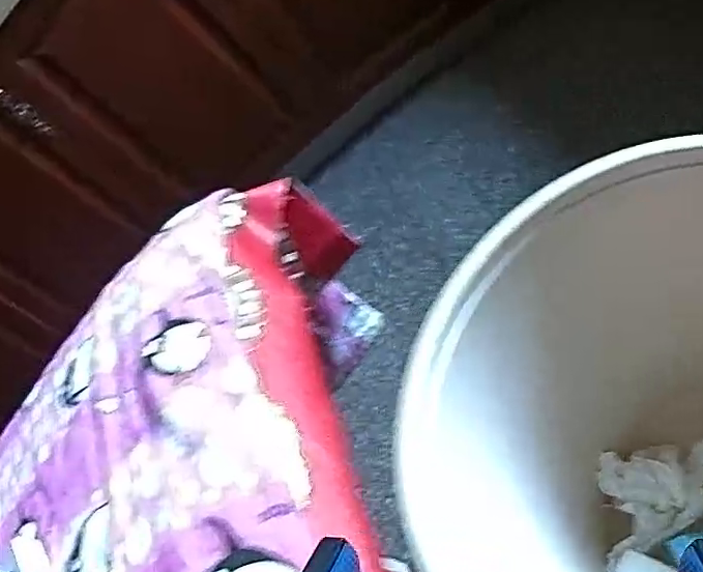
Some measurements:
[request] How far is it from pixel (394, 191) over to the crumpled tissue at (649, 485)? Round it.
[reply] 87 cm
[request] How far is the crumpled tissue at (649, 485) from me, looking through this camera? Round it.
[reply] 41 cm
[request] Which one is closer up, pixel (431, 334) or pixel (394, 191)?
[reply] Pixel (431, 334)
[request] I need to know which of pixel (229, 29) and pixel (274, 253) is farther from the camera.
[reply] Pixel (229, 29)
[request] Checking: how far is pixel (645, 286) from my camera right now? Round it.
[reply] 35 cm
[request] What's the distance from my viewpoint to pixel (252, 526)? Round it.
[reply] 22 cm
